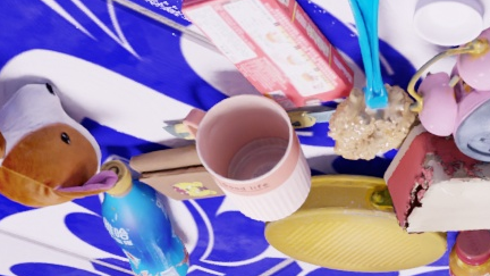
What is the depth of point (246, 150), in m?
0.888
